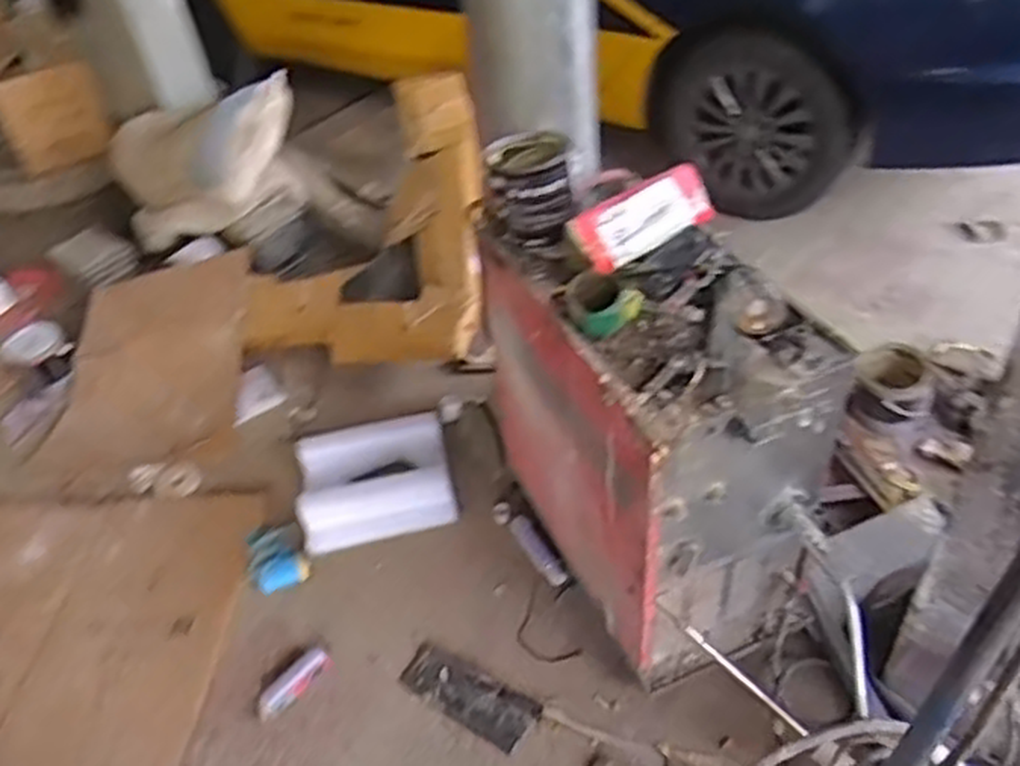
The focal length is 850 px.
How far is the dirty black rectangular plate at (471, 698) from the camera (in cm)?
163.2
